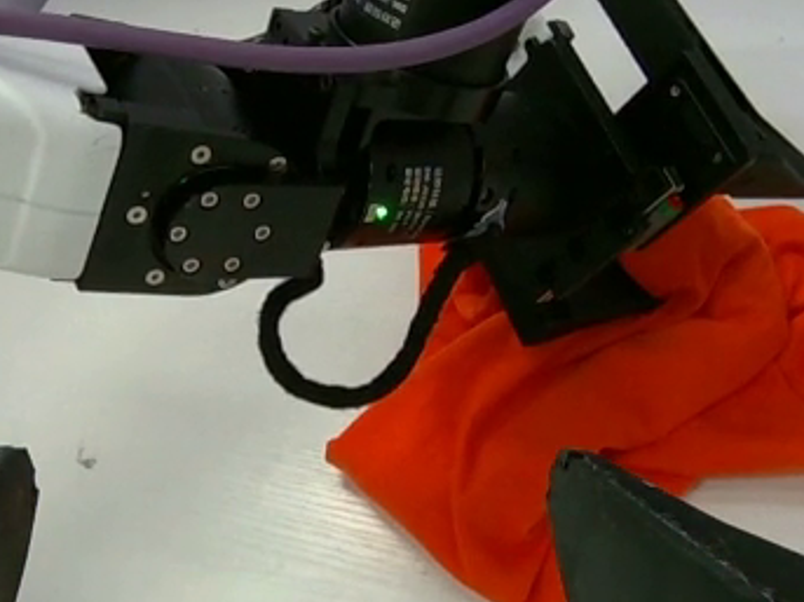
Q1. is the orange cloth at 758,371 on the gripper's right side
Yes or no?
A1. Yes.

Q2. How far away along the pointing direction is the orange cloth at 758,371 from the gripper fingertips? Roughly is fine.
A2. About 0.18 m.

